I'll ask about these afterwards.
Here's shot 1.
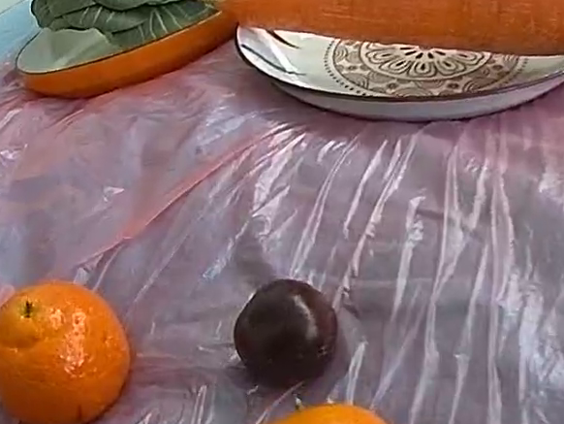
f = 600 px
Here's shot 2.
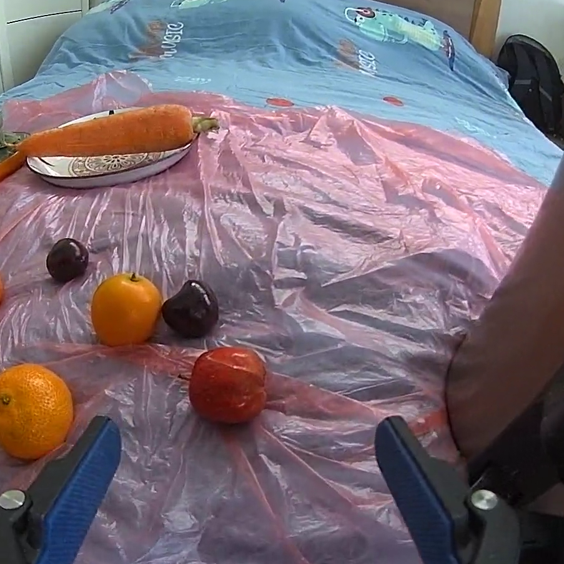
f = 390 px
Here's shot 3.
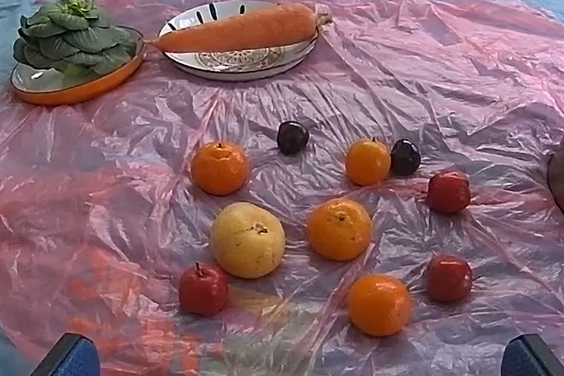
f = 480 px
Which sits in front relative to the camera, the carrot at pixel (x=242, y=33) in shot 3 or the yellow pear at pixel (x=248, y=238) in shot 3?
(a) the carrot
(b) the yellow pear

(b) the yellow pear

